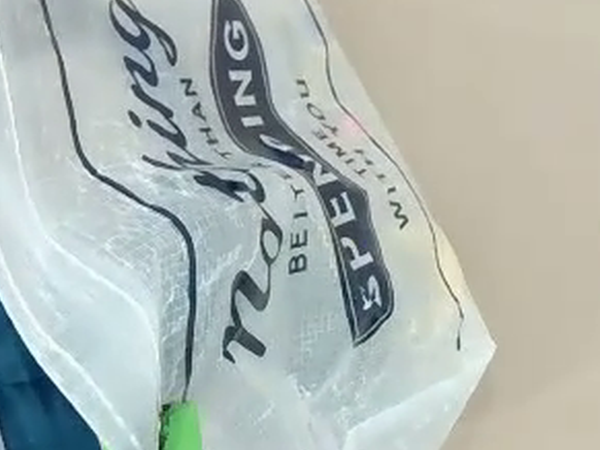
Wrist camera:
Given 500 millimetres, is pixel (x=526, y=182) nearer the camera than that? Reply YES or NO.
YES
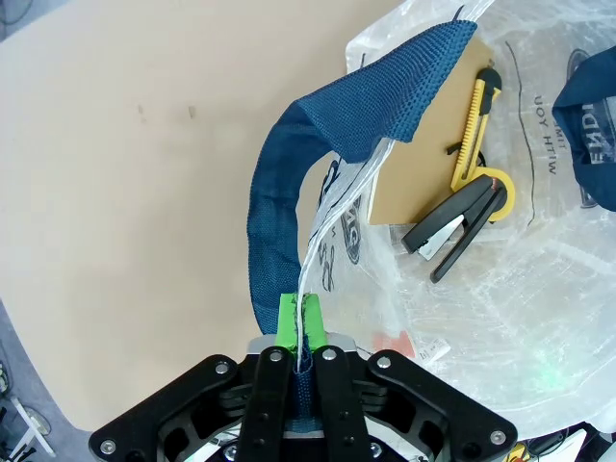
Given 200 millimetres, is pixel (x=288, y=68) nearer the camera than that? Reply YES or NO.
NO
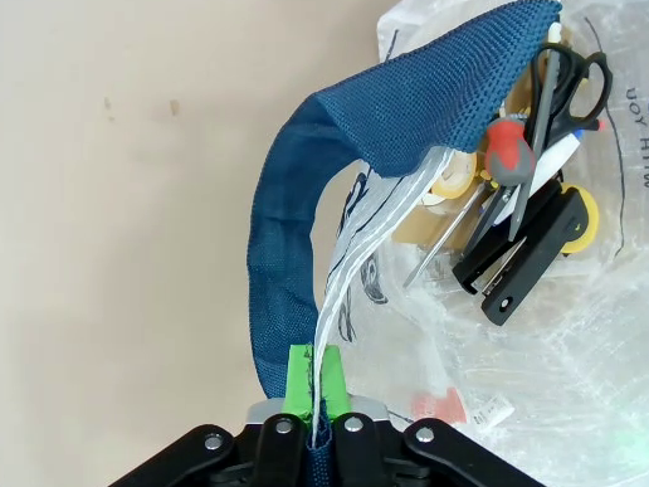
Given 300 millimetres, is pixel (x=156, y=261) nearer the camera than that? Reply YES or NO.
NO
